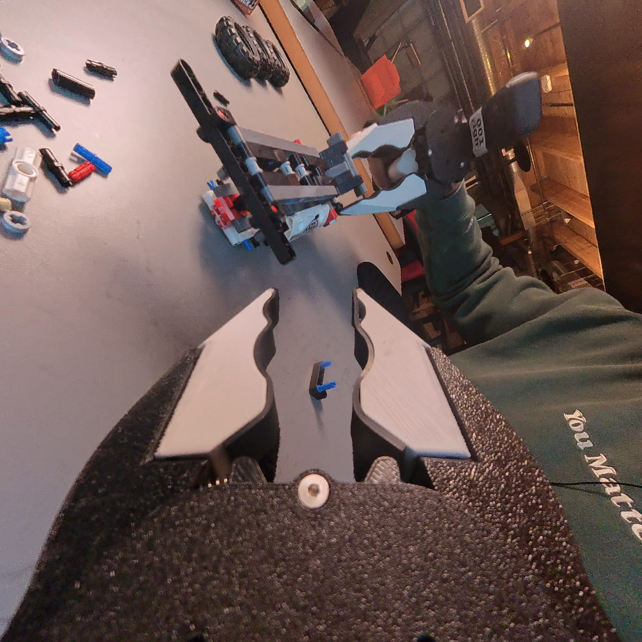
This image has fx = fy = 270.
**I'm wondering how far the surface at (357, 77) is from the surface at (567, 445).**
approximately 3160 mm

**Which is farther away in this picture, the surface at (357, 77) or the surface at (239, 119)?**
the surface at (357, 77)

**Tell me the distance between the camera and the surface at (615, 529).**
approximately 216 mm

**Which one is more distant from the lens: the surface at (150, 4) or the surface at (209, 271)?**
the surface at (150, 4)

**Please tell me whether the surface at (567, 445) or the surface at (414, 229) is farther from the camera.**
the surface at (414, 229)

**How far does the surface at (414, 229) sit from the surface at (239, 119)?**
approximately 841 mm

